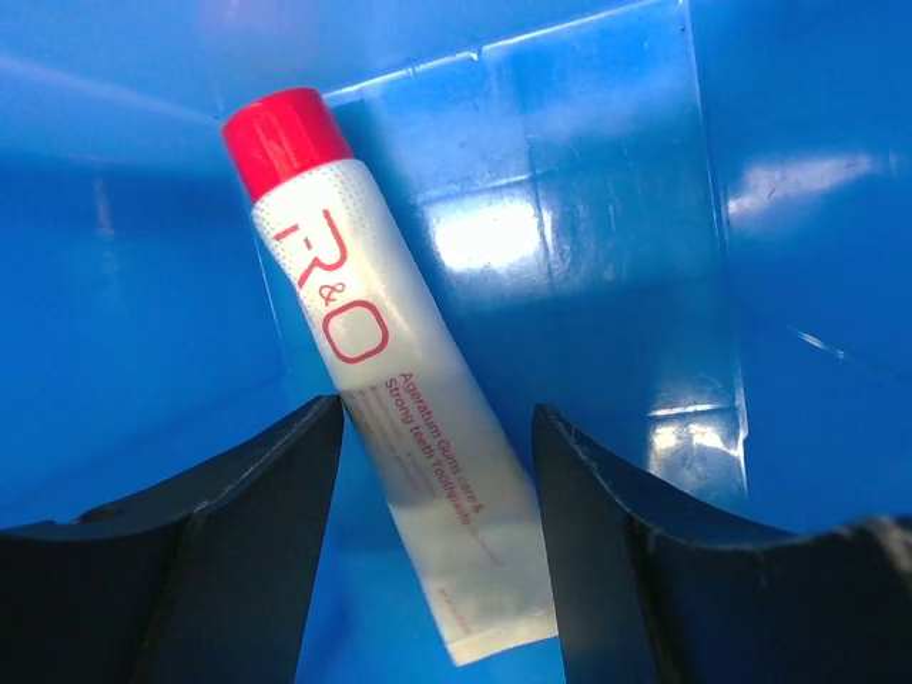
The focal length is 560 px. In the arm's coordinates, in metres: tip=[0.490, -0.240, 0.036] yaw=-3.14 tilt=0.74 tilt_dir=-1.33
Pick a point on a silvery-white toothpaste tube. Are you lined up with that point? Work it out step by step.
Silvery-white toothpaste tube: at (460, 498)
Where the gripper would land, going straight down: (434, 412)
Gap right in the picture ≈ 0.010 m
Gap up in the picture ≈ -0.019 m
Picture right, in the arm's axes = (cos(yaw), sin(yaw)) = (cos(-3.14), sin(-3.14)) = (-1.000, -0.002)
Picture up, in the arm's axes = (-sin(yaw), cos(yaw)) = (0.002, -1.000)
Move = gap right × picture right + gap up × picture up = 0.010 × (-1.000, -0.002) + (-0.019) × (0.002, -1.000) = (-0.010, 0.019) m
New position = tip + move = (0.490, -0.240) + (-0.010, 0.019) = (0.480, -0.221) m
Length of the move = √((-0.010)² + 0.019²) = 0.021 m
Lined up (within 0.02 m)? 0.021 ≥ 0.02, so no
